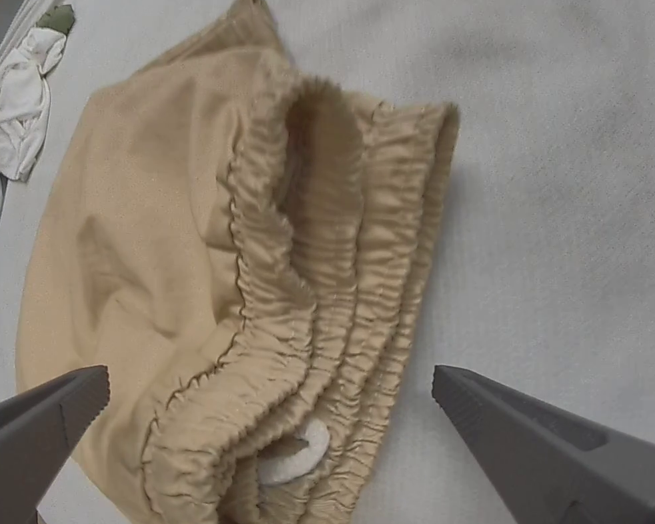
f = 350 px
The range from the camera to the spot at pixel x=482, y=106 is 5 in.
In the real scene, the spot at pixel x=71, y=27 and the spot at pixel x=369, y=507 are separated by 24 in, point to point.
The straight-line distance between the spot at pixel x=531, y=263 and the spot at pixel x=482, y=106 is 2 in.
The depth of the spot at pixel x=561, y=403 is 4 in.
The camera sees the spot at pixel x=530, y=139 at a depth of 4 in.
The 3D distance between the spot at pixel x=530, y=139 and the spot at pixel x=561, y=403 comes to 3 in.
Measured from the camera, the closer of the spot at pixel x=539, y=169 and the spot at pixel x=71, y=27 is the spot at pixel x=539, y=169.
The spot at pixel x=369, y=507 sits 5 in from the camera.
